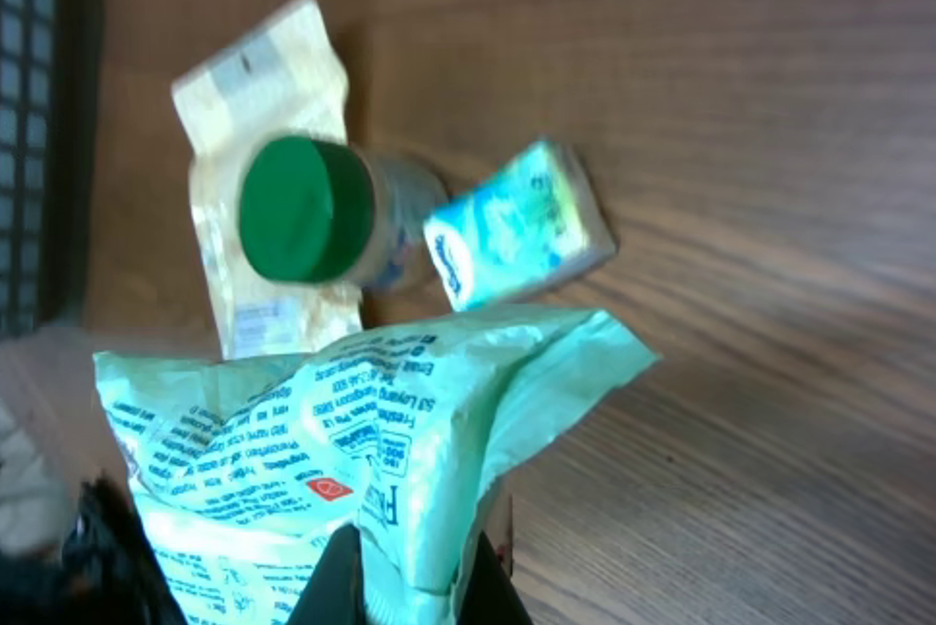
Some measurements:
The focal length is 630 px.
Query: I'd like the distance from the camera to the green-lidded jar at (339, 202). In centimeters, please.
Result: 25.7 centimeters
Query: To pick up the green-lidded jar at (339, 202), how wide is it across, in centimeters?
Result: 5.8 centimeters
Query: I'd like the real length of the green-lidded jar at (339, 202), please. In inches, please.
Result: 3.4 inches
